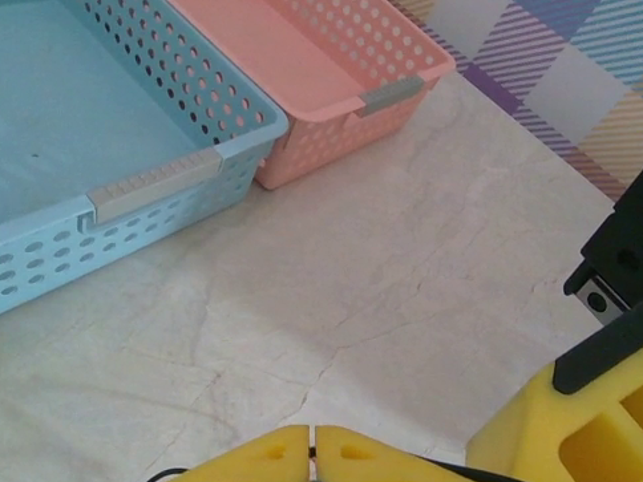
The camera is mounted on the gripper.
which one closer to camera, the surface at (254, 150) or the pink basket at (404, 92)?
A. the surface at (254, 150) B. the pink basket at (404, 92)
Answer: A
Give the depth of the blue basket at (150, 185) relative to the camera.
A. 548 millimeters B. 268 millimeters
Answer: B
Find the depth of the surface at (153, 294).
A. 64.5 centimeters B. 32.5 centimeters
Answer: B
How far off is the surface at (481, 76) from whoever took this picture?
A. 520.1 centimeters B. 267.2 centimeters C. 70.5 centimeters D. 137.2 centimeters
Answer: C
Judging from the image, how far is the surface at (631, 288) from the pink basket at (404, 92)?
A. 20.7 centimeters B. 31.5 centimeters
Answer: B
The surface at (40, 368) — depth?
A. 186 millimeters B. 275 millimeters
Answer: B
